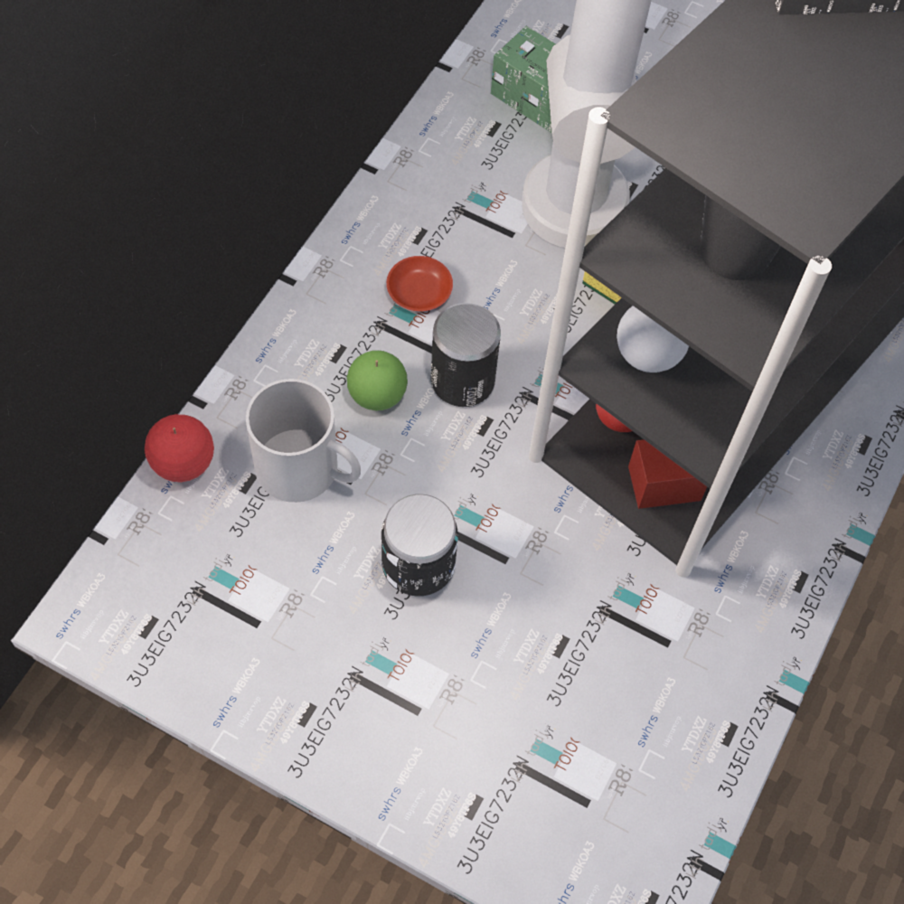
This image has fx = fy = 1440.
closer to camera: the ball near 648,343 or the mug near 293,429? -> ball
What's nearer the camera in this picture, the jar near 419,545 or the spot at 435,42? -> jar near 419,545
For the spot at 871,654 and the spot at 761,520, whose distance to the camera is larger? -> spot at 871,654
